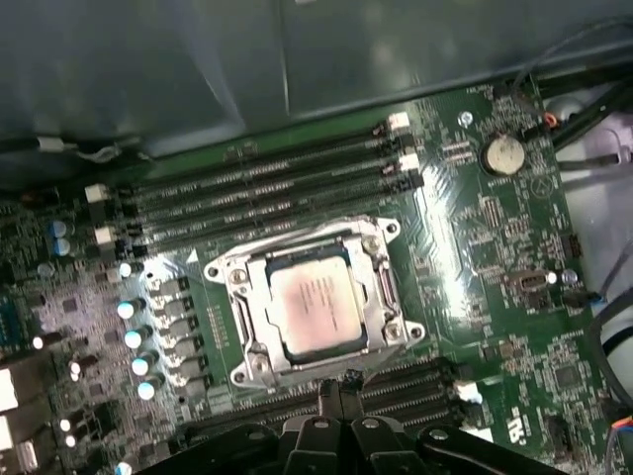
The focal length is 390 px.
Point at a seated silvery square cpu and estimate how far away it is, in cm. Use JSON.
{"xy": [313, 296], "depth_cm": 19.7}
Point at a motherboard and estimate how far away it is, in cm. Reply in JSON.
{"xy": [394, 242], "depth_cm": 20.7}
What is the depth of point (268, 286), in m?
0.198
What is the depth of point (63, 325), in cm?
20.0
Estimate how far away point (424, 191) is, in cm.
20.8
